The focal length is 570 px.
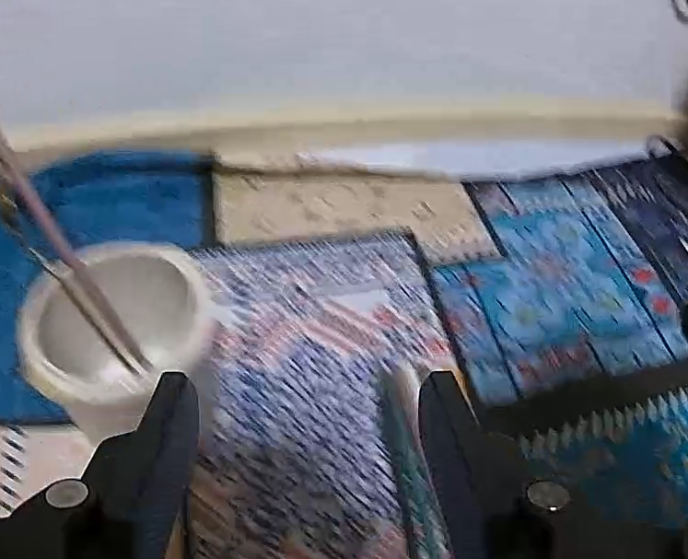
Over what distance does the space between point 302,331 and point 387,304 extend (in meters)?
0.061

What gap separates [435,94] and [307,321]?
24.3 centimetres

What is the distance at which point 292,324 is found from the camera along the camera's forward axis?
366 mm

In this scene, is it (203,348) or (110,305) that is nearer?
(203,348)

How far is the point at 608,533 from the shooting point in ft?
0.236

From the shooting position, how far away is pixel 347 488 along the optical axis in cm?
29.3

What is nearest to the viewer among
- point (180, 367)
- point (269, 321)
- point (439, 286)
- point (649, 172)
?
point (180, 367)

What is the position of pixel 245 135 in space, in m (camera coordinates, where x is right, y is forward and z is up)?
(-0.081, 0.453, 0.119)

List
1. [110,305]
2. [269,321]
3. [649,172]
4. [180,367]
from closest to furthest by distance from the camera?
[180,367], [110,305], [269,321], [649,172]

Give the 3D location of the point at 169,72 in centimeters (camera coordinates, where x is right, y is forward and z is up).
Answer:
(-13.7, 41.3, 16.4)

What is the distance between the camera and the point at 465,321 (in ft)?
1.233

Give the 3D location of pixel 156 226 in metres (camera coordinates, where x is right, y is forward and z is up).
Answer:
(-0.145, 0.418, 0.040)

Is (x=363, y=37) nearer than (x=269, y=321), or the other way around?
(x=269, y=321)

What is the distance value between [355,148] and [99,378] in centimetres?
29.2

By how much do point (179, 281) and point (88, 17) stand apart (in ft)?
0.807

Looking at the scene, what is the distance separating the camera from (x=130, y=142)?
0.436 meters

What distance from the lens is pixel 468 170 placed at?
0.485m

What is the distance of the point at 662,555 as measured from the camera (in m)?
0.068

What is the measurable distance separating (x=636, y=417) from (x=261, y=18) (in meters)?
0.392

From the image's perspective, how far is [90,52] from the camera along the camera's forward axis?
1.260ft

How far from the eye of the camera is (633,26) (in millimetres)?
451

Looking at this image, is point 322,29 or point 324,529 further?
point 322,29

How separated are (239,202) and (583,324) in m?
0.279
